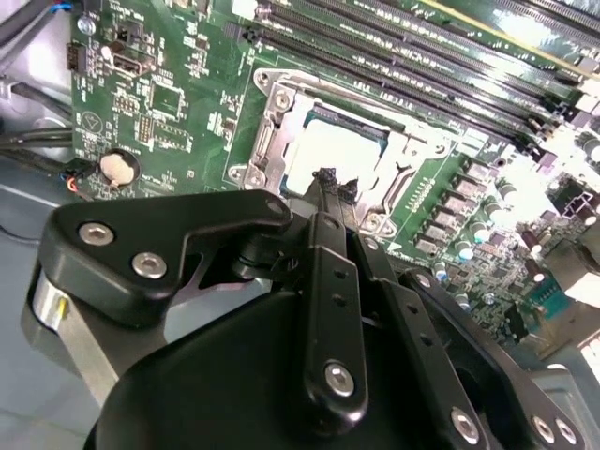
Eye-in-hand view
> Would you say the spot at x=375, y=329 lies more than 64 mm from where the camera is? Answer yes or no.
yes
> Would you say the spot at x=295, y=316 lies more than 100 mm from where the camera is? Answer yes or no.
no
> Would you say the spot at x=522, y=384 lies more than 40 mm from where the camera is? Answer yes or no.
yes
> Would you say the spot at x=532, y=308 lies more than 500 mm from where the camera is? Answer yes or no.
no
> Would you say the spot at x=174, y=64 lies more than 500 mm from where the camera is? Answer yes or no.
no
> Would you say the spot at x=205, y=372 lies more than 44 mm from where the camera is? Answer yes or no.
yes
